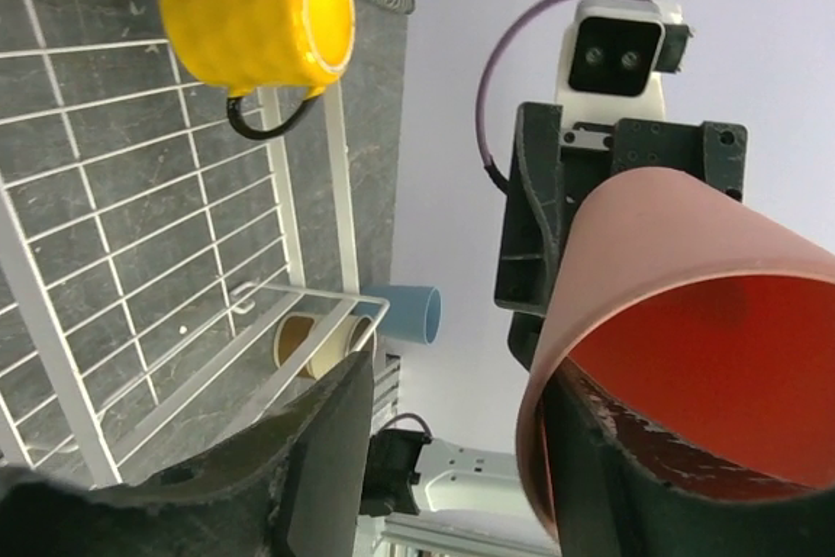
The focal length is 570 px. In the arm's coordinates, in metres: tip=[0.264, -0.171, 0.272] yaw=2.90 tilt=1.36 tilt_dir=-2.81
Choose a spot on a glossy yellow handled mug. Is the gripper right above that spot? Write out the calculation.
Glossy yellow handled mug: pixel (255, 16)
Spot straight below the gripper: (453, 353)
Gap right in the picture ≈ 0.171 m (measured parallel to the ground, though from here the point appears left of the landing spot)
Gap up in the picture ≈ 0.107 m
Picture right, in the arm's axes = (cos(yaw), sin(yaw)) = (cos(2.90), sin(2.90)) = (-0.971, 0.239)
Picture up, in the arm's axes = (-sin(yaw), cos(yaw)) = (-0.239, -0.971)
Move = gap right × picture right + gap up × picture up = 0.171 × (-0.971, 0.239) + 0.107 × (-0.239, -0.971) = (-0.192, -0.063) m
New position = tip + move = (0.264, -0.171) + (-0.192, -0.063) = (0.072, -0.234) m
Distance to move = √((-0.192)² + (-0.063)²) = 0.202 m
Lined up (within 0.02 m)? 0.202 ≥ 0.02, so no
